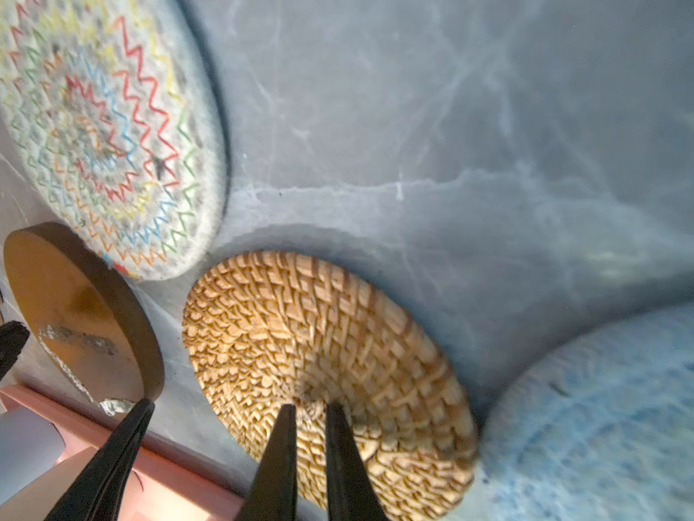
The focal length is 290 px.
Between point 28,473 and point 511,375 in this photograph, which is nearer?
point 511,375

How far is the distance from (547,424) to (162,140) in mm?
118

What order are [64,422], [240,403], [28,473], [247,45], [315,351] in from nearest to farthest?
[247,45]
[315,351]
[240,403]
[64,422]
[28,473]

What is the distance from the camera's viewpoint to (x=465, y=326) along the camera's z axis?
7.6cm

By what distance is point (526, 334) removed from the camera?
2.80 inches

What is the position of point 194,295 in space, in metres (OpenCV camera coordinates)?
(-0.056, 0.012, 0.101)

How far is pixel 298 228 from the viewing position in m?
0.081

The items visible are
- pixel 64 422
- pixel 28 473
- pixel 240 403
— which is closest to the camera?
pixel 240 403

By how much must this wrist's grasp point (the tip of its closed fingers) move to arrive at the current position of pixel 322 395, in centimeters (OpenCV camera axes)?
(0.3, -0.7, 0.0)

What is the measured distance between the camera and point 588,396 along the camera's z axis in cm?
6.7

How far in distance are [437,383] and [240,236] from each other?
0.223 feet

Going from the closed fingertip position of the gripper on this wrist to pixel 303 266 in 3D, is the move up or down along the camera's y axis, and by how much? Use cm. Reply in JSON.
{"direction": "up", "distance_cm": 4.6}

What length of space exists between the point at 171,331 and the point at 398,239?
0.110m

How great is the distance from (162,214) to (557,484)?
0.424 feet

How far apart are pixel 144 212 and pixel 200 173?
3.2 centimetres

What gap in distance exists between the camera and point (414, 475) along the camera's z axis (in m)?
0.091

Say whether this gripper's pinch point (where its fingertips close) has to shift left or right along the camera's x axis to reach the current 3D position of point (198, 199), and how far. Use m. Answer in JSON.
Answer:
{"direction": "left", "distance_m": 0.032}

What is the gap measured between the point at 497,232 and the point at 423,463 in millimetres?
64

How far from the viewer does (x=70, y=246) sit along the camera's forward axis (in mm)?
116

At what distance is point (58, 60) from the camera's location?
0.079 meters

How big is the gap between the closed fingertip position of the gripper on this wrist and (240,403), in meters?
0.037

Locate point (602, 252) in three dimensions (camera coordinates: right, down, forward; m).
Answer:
(0.048, -0.002, 0.061)

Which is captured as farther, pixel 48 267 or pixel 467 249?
pixel 48 267

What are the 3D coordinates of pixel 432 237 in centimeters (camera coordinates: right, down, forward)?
(1.9, -0.5, 7.0)

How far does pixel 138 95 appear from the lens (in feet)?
0.244

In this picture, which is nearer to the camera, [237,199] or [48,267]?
[237,199]

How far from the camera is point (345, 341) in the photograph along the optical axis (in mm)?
83
